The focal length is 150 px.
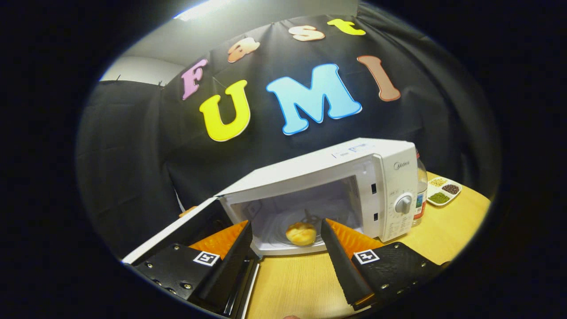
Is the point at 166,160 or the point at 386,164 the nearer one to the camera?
the point at 386,164

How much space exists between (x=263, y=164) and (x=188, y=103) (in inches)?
26.42

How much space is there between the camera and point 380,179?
18.8cm

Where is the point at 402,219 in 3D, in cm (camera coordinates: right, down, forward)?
(21.8, 11.7, 19.0)

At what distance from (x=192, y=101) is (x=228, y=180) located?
599 mm

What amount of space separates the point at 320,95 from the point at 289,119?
0.600 ft

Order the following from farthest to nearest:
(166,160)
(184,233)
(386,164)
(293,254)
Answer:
(166,160), (293,254), (386,164), (184,233)

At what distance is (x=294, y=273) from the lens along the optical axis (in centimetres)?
23.4

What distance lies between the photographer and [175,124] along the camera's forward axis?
686mm

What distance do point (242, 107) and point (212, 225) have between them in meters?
0.592

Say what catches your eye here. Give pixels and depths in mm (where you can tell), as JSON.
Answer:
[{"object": "small golden bun", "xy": [300, 233], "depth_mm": 275}, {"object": "clear bottle", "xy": [420, 190]}, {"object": "light wooden table", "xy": [293, 284]}, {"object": "microwave door", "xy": [177, 230]}, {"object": "white divided tray", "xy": [444, 190]}, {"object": "white microwave", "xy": [354, 177]}]

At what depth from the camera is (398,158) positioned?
0.548 ft

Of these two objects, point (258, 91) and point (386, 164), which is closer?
point (386, 164)

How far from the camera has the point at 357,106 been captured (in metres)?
0.498

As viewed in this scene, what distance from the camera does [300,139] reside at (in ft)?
1.920

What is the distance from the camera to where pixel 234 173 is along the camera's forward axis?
660mm

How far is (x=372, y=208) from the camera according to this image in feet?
0.686

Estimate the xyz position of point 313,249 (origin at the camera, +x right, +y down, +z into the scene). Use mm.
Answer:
(58, 215, 269)
